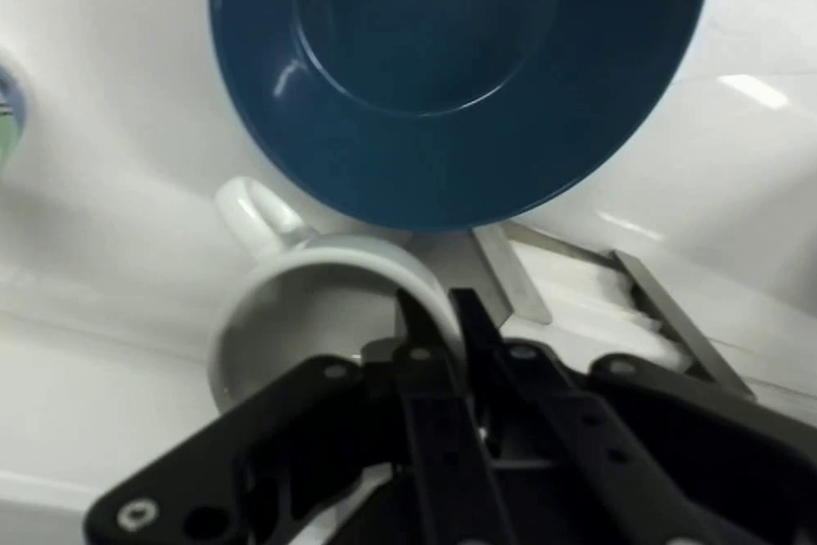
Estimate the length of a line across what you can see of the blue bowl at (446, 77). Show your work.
True span ≈ 16.7 cm
Edge pixels: (230, 91), (663, 91)
Span in the image = 663 - 230 = 433 px
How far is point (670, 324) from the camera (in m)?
0.305
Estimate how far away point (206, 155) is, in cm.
30.7
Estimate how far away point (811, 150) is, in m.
0.330
